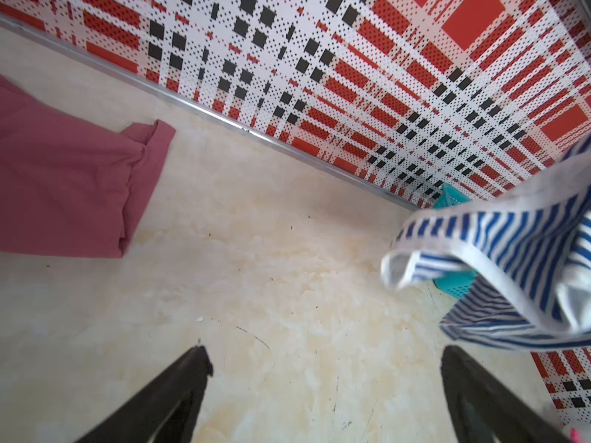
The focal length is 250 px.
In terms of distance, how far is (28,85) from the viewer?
0.34 meters

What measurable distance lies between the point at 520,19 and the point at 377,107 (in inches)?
9.97

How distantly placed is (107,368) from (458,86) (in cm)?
65.3

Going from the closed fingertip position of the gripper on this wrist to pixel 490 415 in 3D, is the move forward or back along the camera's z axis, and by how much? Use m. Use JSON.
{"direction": "back", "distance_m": 0.032}

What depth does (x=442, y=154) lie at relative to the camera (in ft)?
1.94

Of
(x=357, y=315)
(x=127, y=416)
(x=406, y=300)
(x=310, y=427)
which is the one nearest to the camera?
(x=127, y=416)

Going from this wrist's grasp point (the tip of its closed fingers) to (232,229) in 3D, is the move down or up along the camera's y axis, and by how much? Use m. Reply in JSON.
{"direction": "up", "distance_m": 0.039}

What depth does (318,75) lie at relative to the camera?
455mm

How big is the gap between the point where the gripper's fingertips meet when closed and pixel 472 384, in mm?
50

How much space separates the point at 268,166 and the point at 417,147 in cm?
37.0

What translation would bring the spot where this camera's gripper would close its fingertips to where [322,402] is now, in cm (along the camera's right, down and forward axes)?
(2.5, 15.7, 20.7)

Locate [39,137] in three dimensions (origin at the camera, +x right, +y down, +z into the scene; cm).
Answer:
(-25.8, -8.0, 28.0)

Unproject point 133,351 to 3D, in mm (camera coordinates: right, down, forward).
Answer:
(-151, 115, 253)

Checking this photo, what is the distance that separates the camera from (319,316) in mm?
361

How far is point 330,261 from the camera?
423 millimetres

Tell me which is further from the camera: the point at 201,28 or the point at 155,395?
the point at 201,28

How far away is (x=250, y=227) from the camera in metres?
0.39

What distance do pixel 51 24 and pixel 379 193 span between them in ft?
2.15

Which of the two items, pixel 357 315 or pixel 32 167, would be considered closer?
pixel 32 167

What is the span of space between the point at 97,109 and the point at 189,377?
0.42m

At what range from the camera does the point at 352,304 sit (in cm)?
39.8

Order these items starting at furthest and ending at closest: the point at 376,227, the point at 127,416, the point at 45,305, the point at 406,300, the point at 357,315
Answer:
the point at 376,227 > the point at 406,300 > the point at 357,315 > the point at 45,305 > the point at 127,416

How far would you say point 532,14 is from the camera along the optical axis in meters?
0.36

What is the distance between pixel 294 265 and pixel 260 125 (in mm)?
305

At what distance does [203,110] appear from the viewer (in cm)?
46.0

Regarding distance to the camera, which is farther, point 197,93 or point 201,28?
point 197,93

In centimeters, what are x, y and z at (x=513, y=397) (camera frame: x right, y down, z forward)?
(5.9, 4.5, 6.2)
